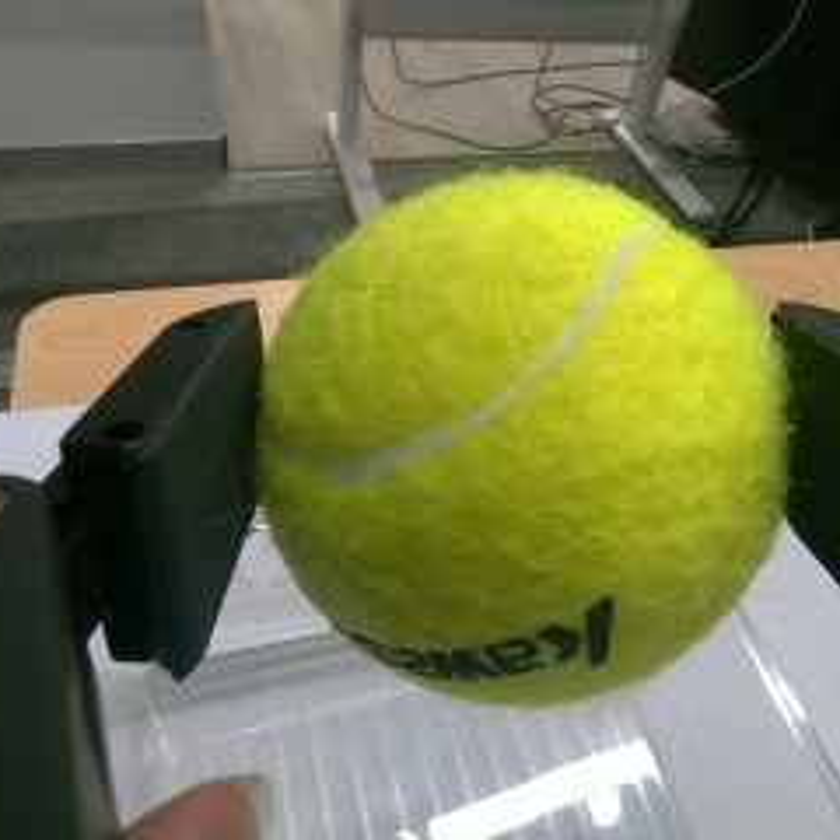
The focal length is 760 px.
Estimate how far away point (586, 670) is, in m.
0.090
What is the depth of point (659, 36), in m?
1.787
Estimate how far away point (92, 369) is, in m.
0.352
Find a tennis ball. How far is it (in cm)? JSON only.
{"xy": [519, 428], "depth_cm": 8.0}
